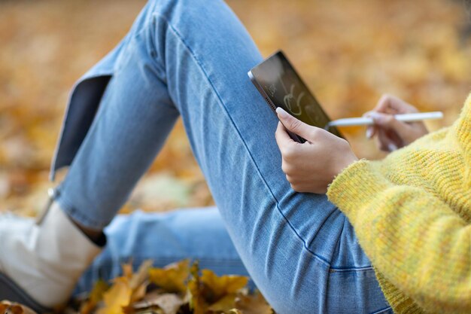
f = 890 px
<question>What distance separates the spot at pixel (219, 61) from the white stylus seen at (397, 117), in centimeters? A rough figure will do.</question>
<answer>29 centimeters</answer>
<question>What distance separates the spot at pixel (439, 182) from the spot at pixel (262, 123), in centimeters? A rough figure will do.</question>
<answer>22 centimeters</answer>
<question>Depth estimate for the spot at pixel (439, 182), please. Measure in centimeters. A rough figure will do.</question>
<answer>99 centimeters</answer>
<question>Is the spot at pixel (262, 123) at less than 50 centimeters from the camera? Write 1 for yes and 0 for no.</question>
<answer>0</answer>
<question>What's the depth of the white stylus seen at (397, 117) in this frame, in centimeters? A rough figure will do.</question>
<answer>123 centimeters</answer>
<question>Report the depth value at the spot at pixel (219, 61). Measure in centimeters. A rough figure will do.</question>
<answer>110 centimeters</answer>
